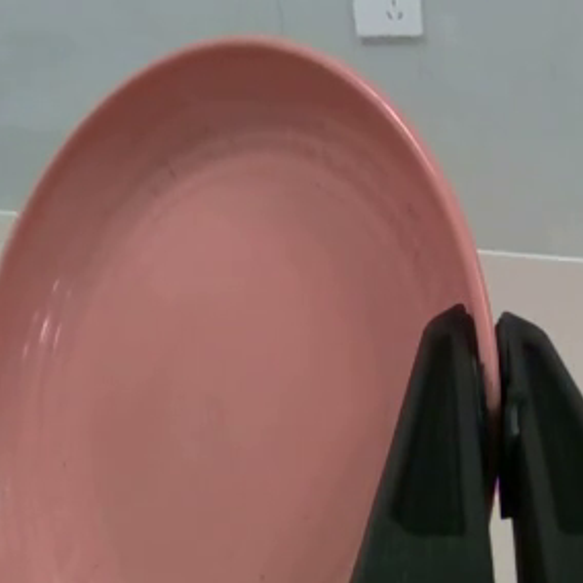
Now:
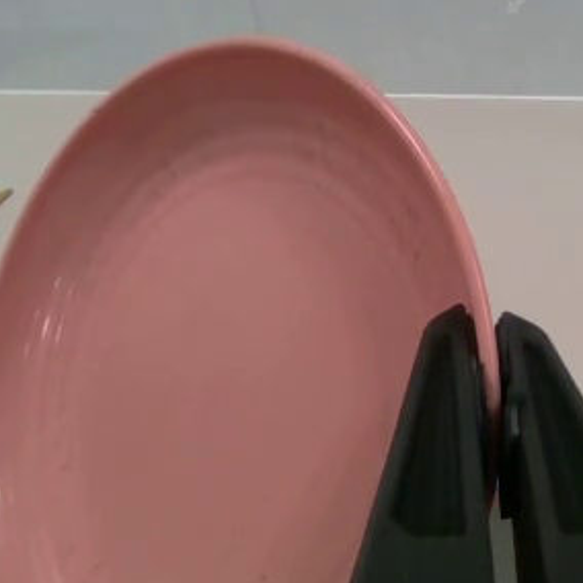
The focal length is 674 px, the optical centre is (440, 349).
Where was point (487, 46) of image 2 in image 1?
[515, 213]
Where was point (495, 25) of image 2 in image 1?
[522, 197]
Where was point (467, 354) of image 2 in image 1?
on the gripper
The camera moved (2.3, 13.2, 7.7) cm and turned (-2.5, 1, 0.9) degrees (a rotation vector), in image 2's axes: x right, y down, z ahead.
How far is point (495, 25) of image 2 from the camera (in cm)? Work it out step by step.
Same point in image 1: (522, 197)
Lens distortion: small
Without the rotation = (522, 197) rotated by (2.5, -1, -0.9) degrees = (508, 165)
Parallax in y = 165 - 25 = 140 px
Pixels from centre = 165 - 349 = -184 px
Depth = (focal length * move down - pixels from centre * move ahead) / parallax = (674 * 13.2 - (-184) * 7.7) / 140 = (8896.8 - (-1416.8)) / 140 = 10313.6 / 140 = 73.7 cm
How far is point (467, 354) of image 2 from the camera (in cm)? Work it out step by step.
Same point in image 1: it moves with the camera, so can't triangulate
Depth by eye: about 10.9 cm
